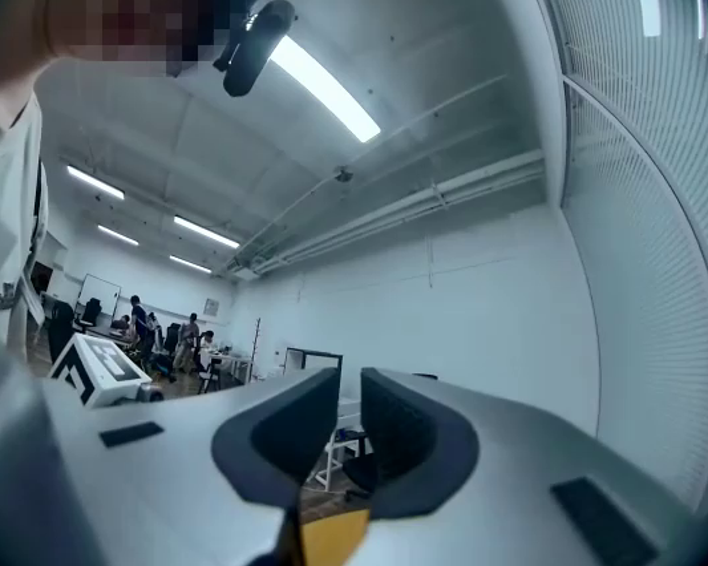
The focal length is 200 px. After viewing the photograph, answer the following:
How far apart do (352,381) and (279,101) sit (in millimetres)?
3436

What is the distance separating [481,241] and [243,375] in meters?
5.18

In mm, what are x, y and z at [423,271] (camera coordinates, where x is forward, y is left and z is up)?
(2180, -772, 121)

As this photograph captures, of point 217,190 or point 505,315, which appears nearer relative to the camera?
point 505,315

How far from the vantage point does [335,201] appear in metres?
2.90

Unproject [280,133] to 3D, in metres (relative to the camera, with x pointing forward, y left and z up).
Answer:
(2.094, 0.933, 1.921)

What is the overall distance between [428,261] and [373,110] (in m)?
1.79

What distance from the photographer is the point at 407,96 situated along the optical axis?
1561mm

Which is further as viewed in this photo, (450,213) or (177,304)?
(177,304)

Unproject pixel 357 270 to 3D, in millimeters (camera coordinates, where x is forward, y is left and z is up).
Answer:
(2860, -59, 180)

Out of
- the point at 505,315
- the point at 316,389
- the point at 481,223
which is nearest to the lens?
the point at 316,389

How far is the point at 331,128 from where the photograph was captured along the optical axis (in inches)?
79.73

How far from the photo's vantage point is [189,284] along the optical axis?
4.96m

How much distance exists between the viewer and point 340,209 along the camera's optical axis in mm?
3256

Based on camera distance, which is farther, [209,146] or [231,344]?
[231,344]

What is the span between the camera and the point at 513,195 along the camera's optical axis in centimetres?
167.5

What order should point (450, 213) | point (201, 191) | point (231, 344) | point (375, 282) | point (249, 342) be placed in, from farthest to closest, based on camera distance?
point (231, 344)
point (249, 342)
point (201, 191)
point (375, 282)
point (450, 213)

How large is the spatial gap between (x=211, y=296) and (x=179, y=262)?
1.46 meters

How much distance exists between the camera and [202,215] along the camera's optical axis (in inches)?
145.14

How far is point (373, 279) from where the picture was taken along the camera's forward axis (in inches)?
102.85

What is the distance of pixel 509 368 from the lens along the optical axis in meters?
1.33

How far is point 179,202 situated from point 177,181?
70.6cm

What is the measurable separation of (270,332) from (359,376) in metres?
2.42
